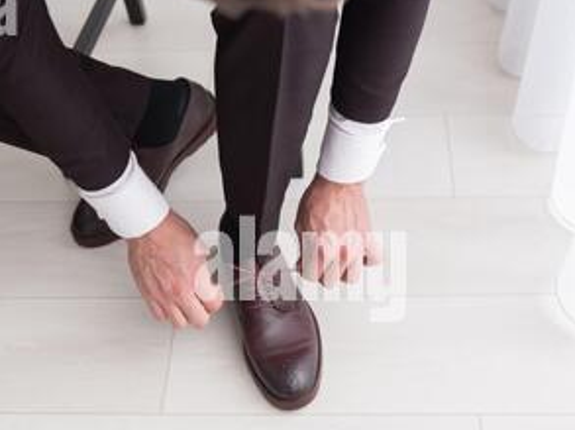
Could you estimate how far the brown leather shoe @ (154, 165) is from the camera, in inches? Around 59.8 inches.
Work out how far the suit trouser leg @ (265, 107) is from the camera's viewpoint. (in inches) Around 46.1 inches.
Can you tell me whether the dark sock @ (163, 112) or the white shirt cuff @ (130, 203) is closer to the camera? The white shirt cuff.
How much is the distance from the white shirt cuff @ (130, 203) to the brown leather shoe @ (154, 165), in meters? Around 0.278 meters.
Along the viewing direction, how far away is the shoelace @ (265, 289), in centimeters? Around 139.3 centimeters.
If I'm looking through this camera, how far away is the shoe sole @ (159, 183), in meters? Around 1.545 meters.
